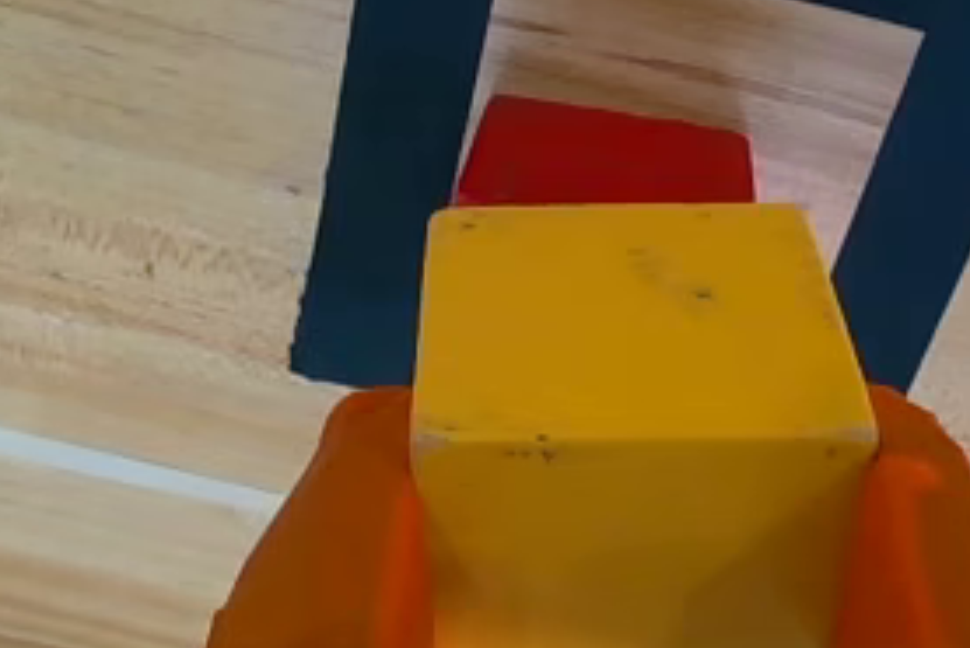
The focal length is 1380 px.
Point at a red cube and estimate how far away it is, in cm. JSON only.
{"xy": [607, 145], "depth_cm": 19.9}
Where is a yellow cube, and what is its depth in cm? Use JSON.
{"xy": [635, 457], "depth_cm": 12.0}
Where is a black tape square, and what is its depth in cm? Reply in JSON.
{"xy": [957, 152], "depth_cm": 20.9}
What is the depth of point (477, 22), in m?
0.203
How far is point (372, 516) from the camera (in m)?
0.117
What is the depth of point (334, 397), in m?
0.238
